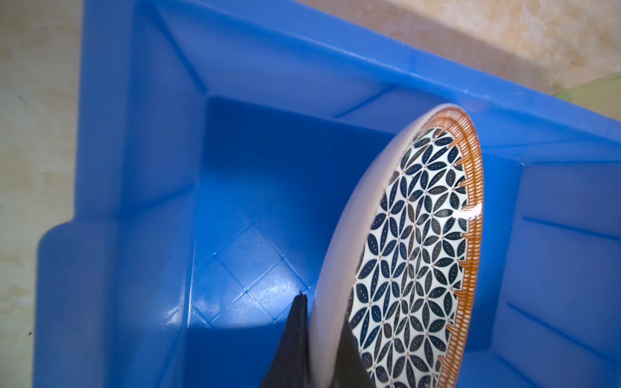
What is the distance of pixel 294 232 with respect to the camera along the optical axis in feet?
0.588

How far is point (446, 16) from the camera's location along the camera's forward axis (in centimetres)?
20.8

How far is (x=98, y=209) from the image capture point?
0.209 feet

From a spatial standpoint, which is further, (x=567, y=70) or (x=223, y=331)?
(x=567, y=70)

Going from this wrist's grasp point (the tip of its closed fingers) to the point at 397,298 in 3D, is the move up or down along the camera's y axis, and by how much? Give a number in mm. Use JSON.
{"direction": "down", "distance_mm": 26}

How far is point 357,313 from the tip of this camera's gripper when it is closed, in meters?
0.042

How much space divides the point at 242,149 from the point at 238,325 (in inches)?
5.11

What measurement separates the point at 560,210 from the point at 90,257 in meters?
0.354

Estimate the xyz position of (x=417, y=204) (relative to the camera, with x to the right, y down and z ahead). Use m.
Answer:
(0.078, 0.013, 0.164)

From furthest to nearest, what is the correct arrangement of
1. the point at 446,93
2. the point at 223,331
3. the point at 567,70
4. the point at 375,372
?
the point at 567,70 > the point at 223,331 > the point at 375,372 > the point at 446,93

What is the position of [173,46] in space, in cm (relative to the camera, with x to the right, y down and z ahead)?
(-5.6, -5.2, 8.7)

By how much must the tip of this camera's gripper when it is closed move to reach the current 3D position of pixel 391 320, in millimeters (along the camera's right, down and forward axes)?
(57, 39, 61)

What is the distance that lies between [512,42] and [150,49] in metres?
0.334

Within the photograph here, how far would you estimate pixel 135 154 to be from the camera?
0.236ft

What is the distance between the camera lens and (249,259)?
6.73 inches

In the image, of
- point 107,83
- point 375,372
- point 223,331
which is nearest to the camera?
point 107,83

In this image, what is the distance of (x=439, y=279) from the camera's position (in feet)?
0.625

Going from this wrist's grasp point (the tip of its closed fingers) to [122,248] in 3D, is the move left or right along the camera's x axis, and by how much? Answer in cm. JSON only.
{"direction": "left", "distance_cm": 6.1}

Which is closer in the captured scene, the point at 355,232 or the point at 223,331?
the point at 355,232

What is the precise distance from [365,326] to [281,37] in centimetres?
14.7

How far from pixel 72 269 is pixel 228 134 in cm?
11.1

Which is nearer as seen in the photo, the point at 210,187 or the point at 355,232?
the point at 355,232

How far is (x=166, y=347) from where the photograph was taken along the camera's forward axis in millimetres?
127

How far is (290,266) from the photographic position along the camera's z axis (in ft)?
0.594

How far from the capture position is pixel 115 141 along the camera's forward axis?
65 mm

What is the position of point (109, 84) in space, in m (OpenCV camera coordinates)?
(-0.059, -0.028, 0.063)
